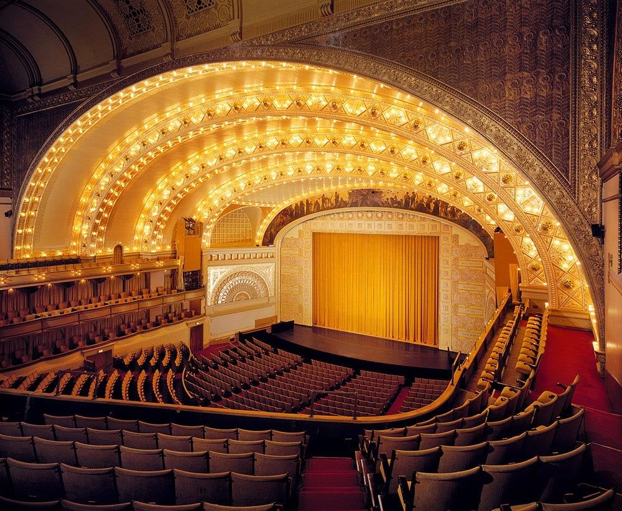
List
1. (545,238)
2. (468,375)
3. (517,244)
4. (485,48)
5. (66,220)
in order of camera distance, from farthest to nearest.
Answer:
(66,220) > (517,244) > (545,238) > (468,375) > (485,48)

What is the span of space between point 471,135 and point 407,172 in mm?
6072

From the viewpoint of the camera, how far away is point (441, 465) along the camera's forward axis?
3.08m

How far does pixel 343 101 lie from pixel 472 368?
638 cm

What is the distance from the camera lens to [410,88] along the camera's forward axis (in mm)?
6176

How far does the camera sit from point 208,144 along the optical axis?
13.5m

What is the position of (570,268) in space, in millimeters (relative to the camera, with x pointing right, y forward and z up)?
(5782, 8812, -291)

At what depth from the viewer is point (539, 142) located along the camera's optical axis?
5.50m

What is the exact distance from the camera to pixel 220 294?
19.4 meters

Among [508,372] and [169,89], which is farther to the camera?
[169,89]

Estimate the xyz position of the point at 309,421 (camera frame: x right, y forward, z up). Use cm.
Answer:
(-2, 566, -238)

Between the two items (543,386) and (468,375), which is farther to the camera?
(468,375)

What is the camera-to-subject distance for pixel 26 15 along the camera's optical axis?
10.3m

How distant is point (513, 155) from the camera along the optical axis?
5602mm

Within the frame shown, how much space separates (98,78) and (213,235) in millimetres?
10486

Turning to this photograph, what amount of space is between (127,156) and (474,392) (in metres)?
12.4

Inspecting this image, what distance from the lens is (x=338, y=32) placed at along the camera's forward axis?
22.4 feet

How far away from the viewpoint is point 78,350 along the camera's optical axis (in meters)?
13.5

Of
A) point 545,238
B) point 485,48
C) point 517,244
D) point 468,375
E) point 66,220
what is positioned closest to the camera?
point 485,48

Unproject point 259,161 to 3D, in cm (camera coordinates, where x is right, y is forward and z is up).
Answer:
(-200, 1545, 366)

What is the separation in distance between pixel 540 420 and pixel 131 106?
1119 centimetres

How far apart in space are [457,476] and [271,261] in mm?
19241

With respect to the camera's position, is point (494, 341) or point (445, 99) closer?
point (445, 99)
